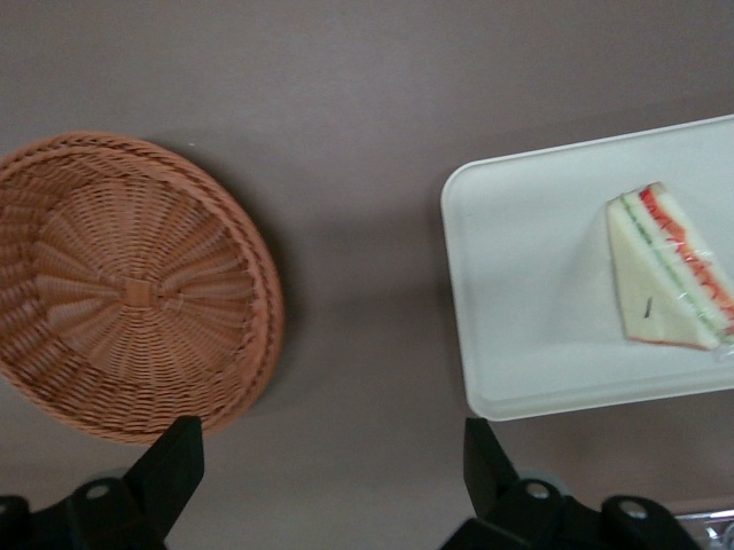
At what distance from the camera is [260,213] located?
16.40 inches

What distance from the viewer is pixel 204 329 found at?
439 mm

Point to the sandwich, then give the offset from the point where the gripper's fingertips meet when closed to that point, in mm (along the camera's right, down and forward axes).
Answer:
(671,276), offset (256, -56, 194)

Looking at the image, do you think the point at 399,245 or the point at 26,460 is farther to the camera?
the point at 26,460

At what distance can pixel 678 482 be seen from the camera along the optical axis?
49.0 centimetres

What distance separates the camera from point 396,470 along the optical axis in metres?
0.50

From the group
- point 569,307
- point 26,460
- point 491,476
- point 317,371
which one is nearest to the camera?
point 491,476

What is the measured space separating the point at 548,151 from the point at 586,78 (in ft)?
0.21

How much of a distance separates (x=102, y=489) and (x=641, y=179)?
44.6 cm

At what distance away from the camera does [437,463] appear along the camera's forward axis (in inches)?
19.43

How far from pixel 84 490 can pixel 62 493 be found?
21.80 inches

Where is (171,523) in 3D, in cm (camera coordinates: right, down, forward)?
(-5.7, 6.9, 12.6)

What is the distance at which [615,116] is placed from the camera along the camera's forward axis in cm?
38.2

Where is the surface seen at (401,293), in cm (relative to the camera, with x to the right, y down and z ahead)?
(3.1, 1.3, 43.6)

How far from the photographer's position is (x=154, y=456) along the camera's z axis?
0.394 ft

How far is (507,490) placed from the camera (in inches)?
4.14

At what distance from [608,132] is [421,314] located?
0.766ft

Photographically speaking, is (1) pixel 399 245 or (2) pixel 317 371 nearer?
(1) pixel 399 245
